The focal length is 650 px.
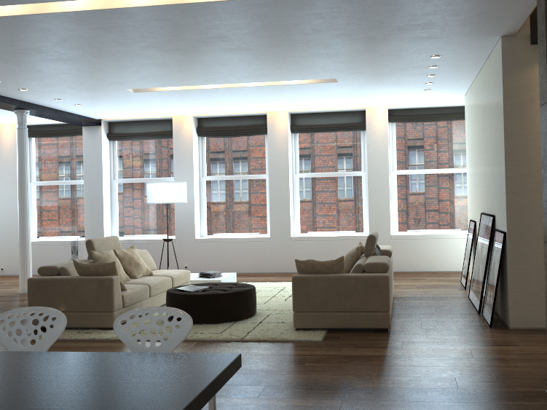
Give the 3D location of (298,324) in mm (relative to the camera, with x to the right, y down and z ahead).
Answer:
(265, 1232, 6691)

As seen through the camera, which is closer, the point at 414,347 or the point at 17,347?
the point at 17,347

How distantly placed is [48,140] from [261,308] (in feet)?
23.9

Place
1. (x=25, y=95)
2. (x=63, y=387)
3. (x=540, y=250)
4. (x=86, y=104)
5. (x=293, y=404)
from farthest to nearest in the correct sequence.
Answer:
(x=86, y=104), (x=25, y=95), (x=540, y=250), (x=293, y=404), (x=63, y=387)

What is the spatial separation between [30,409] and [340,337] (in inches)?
179

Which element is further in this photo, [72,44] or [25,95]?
[25,95]

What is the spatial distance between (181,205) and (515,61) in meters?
7.46

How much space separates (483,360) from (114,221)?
30.2 feet

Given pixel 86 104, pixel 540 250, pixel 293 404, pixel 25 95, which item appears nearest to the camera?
pixel 293 404

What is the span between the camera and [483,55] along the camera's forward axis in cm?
737

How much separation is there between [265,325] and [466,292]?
344cm

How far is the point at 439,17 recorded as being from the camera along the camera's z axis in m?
5.76

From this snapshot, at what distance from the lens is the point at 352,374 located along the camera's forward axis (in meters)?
5.06

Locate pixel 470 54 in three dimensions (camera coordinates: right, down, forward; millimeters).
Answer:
(2282, -1735, 7322)

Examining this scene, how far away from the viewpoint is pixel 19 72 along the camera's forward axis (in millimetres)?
7961

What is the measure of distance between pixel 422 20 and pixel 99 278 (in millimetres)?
4292

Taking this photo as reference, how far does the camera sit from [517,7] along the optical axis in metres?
5.46

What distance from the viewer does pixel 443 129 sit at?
38.7 ft

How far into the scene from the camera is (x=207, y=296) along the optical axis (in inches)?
284

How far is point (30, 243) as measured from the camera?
10495 mm

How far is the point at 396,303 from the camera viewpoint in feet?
27.2

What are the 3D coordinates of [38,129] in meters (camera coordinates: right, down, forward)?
(-4.72, -1.52, 13.29)

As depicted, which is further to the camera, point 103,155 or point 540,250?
point 103,155
